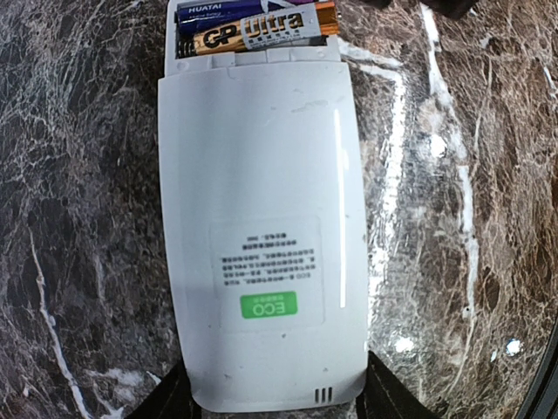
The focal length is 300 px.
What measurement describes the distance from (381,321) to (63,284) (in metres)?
0.119

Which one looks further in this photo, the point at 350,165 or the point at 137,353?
the point at 137,353

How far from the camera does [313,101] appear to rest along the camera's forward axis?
0.244 ft

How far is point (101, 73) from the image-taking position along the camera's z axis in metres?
0.091

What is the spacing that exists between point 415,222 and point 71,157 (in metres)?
0.124

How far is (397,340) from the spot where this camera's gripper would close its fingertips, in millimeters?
43

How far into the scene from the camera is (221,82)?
7.4 centimetres

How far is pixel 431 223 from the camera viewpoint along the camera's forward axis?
3.65 inches

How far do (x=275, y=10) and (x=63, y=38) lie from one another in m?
0.092

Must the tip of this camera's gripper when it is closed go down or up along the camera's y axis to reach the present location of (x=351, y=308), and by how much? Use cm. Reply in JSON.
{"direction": "up", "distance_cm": 2.8}

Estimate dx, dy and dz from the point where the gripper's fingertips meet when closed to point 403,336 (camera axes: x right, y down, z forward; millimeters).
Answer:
(45, -9, 2)

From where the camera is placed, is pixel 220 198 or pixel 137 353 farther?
pixel 137 353

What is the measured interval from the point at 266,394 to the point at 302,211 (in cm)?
5.4

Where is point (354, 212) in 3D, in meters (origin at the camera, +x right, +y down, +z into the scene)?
(0.021, 0.000, 0.075)

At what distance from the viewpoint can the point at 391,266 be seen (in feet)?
0.306

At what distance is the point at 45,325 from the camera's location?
0.312 feet

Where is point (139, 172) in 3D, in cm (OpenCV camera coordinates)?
(-4.4, -1.3, 9.3)

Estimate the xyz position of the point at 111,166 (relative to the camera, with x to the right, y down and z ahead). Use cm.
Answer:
(-5.5, -1.5, 9.2)

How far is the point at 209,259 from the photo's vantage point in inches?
2.95

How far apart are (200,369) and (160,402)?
15 millimetres

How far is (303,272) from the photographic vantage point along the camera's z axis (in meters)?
0.075

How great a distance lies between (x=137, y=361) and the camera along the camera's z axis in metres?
0.095

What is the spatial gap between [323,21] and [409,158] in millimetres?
52

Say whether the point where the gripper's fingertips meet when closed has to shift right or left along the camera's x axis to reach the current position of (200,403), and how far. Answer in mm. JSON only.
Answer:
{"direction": "left", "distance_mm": 25}
